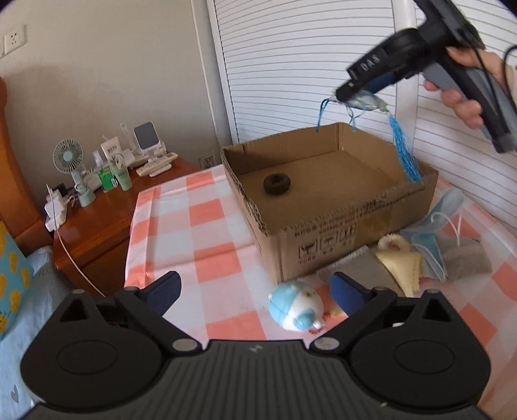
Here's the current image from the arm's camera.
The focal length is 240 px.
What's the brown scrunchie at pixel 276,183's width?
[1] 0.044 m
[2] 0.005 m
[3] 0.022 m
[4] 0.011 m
1
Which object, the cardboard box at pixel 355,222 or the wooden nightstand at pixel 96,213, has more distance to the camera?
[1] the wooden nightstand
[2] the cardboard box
1
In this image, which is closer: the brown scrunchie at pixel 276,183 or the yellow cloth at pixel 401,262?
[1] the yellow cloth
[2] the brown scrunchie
1
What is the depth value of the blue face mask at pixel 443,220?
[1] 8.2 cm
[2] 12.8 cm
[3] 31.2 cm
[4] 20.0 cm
4
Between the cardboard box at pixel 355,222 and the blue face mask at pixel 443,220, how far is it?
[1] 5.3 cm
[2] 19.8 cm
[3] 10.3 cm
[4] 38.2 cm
3
